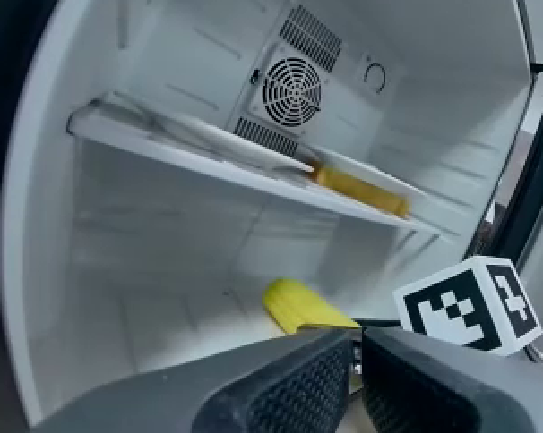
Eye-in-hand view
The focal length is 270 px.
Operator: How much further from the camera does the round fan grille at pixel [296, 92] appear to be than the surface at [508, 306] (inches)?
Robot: 6.9
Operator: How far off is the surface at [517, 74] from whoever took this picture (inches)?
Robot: 8.2
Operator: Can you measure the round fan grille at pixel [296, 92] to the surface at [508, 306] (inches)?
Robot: 11.4
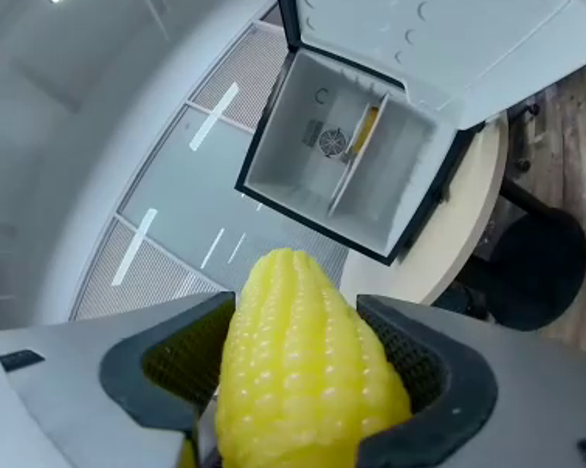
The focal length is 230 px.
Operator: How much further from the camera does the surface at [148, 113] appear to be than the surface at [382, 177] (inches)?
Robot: 38.2
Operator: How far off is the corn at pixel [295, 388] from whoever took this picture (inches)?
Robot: 2.7
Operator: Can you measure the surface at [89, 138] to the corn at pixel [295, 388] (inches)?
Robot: 102.9
